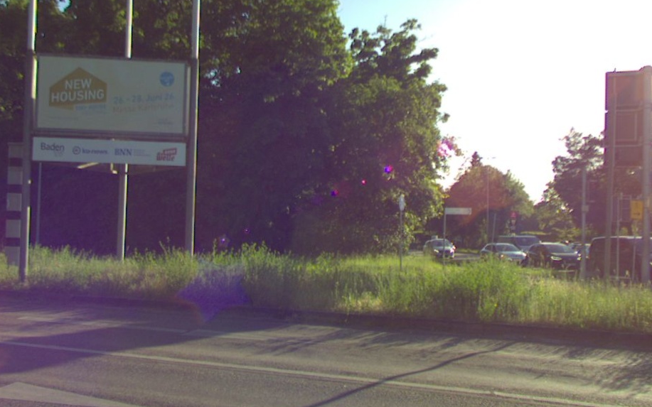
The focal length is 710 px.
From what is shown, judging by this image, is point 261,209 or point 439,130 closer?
point 261,209

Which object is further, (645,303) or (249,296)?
(249,296)

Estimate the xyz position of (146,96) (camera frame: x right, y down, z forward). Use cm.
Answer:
(-359, -208, 1393)

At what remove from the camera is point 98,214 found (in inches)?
1291

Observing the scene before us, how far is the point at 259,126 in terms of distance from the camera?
32694 mm

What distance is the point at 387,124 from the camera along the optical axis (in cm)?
3447

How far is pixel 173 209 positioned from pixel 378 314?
2206 centimetres

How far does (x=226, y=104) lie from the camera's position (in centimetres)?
3290

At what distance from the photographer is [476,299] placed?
34.7 feet

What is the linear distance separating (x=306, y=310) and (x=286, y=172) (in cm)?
2394

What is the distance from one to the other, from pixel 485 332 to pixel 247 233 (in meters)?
22.6

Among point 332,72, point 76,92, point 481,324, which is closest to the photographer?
point 481,324

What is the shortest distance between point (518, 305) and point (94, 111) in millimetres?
8678

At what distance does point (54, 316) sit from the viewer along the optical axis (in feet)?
34.7

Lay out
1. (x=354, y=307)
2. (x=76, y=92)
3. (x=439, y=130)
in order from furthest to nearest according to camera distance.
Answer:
1. (x=439, y=130)
2. (x=76, y=92)
3. (x=354, y=307)

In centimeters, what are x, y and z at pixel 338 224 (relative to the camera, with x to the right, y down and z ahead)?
(53, 96, 3267)

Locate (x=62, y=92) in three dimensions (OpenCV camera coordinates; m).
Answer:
(-5.20, -2.14, 13.64)

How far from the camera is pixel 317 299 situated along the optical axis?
36.9 ft

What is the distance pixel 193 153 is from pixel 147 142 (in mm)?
945

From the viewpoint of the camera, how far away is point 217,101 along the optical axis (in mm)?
33680

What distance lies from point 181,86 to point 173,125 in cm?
79

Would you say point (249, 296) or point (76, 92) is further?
point (76, 92)

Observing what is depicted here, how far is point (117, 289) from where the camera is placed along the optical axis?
12128 millimetres
